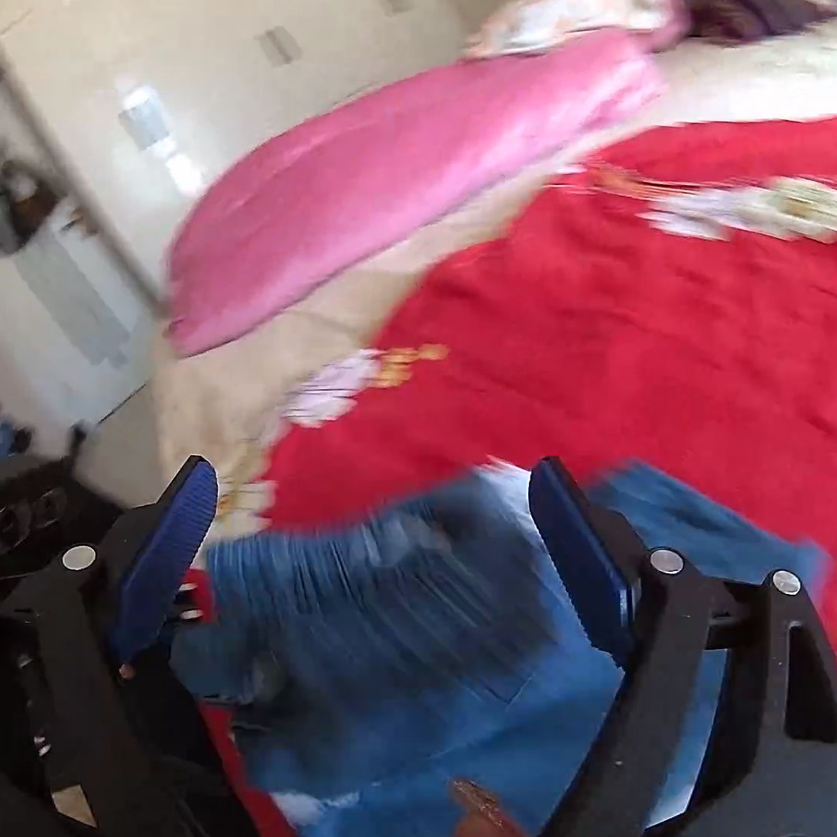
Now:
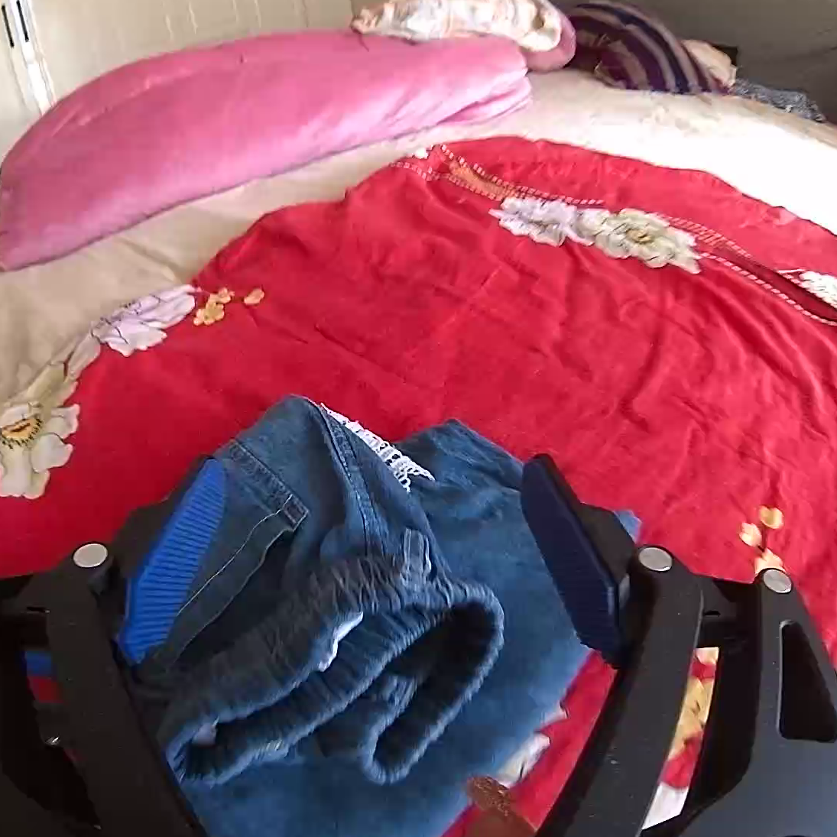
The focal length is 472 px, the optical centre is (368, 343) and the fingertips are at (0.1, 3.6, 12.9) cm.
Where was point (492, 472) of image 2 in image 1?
[678, 511]
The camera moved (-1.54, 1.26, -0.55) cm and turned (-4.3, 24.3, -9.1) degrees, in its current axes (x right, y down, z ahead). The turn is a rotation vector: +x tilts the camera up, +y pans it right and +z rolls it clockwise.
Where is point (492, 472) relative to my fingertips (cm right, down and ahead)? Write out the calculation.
Same point in image 1: (678, 511)
Lens distortion: too large to triangulate
Depth by eye ≈ 20.7 cm
Right of the camera ≈ 5.7 cm
Down from the camera ≈ 5.9 cm
From the fingertips = (right, down, depth) − fingertips = (5.7, 5.9, 20.7) − (0.1, 3.6, 12.9) = (5.6, 2.3, 7.8) cm
Is that point where the fingertips would close? no
